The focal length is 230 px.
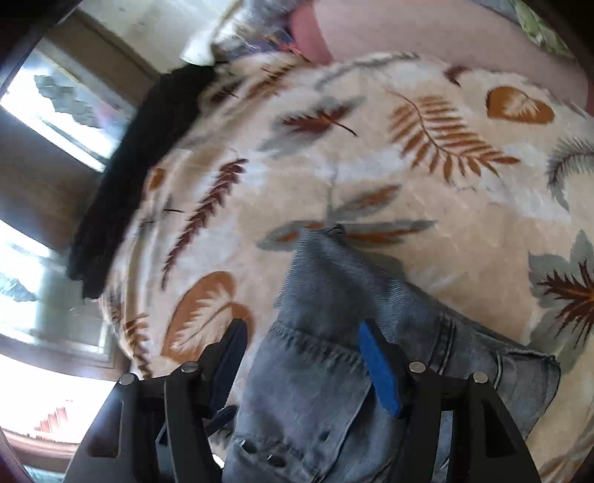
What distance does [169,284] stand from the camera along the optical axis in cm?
28.4

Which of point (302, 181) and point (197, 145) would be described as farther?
point (197, 145)

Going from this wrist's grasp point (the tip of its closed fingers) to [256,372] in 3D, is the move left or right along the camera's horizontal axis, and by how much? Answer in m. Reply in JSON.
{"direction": "left", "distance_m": 0.033}

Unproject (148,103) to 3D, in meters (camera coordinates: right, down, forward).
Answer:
(-0.379, -0.394, 0.367)

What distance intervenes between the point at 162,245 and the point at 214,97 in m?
0.430

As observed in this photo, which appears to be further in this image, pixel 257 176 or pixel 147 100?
pixel 147 100

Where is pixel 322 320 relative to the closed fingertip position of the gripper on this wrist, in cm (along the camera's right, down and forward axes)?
(1.3, 0.1, 1.3)

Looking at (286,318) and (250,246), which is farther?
(250,246)

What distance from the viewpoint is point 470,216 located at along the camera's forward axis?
6.08 inches

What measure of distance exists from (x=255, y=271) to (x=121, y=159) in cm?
48.8

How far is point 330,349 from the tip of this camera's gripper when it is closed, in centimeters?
2.5

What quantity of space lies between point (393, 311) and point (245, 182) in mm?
244

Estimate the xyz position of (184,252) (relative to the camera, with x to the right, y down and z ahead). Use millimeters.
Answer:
(-165, -13, 293)

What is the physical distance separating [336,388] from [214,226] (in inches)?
9.63

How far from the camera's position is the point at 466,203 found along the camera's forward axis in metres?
0.159

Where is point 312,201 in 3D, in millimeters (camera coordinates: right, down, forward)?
(12, -61, 229)

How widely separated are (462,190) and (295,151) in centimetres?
20.0

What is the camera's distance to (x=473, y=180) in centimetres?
16.0

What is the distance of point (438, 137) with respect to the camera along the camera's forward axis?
190mm

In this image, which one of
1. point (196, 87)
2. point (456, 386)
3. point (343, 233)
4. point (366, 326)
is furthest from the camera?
point (196, 87)

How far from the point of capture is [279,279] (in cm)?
21.6

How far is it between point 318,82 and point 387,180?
0.915 ft

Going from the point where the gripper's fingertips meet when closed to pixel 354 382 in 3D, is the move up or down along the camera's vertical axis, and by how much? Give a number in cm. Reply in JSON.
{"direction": "down", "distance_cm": 3.6}

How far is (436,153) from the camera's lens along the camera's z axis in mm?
186

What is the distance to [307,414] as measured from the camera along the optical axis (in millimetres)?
122

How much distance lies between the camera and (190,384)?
0.063 metres

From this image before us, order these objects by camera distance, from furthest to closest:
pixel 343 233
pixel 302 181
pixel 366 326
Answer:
pixel 302 181 → pixel 343 233 → pixel 366 326
